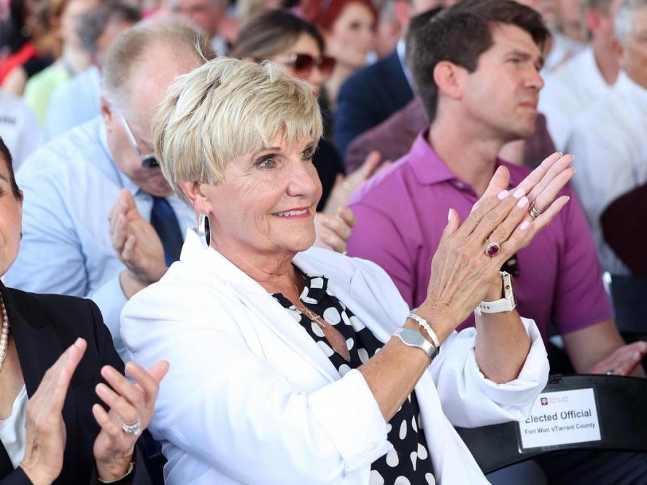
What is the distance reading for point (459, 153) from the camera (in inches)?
125

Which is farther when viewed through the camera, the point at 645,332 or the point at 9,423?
the point at 645,332

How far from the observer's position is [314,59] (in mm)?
4055

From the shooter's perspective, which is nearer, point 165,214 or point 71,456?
point 71,456

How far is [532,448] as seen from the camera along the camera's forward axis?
2422 millimetres

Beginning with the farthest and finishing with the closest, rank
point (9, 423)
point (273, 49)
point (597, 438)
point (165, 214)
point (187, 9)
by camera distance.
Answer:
point (187, 9), point (273, 49), point (165, 214), point (597, 438), point (9, 423)

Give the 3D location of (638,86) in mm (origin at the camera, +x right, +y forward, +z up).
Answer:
(1388, 4415, 687)

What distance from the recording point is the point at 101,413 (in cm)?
166

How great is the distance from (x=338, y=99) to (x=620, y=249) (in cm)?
187

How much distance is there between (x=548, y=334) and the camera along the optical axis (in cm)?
326

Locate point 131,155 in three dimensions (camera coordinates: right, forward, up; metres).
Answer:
(-0.56, 2.93, 0.25)

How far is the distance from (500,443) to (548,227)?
0.90 meters

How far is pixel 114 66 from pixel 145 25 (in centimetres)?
18

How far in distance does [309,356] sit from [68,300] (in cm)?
51

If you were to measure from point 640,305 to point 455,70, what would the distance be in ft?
3.16

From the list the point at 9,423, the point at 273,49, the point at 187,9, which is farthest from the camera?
the point at 187,9

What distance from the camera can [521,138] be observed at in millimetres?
3237

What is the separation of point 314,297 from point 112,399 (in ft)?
2.20

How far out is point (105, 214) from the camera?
293 cm

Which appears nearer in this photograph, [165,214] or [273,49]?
[165,214]

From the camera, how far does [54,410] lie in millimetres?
1646

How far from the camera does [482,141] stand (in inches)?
124

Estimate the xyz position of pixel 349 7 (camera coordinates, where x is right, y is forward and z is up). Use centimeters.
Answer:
(17, 638, 149)
